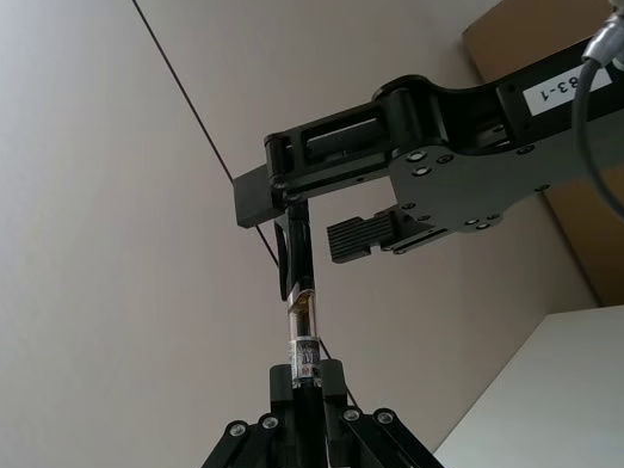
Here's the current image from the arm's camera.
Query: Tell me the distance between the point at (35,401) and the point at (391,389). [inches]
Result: About 16.3 in.
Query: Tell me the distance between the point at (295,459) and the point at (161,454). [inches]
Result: About 14.3 in.
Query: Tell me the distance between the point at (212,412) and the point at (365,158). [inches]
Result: About 16.4 in.
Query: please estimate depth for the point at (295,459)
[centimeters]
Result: About 14.9 cm.
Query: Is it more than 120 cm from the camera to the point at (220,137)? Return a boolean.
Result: False
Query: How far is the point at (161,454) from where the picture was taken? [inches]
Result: About 17.8 in.
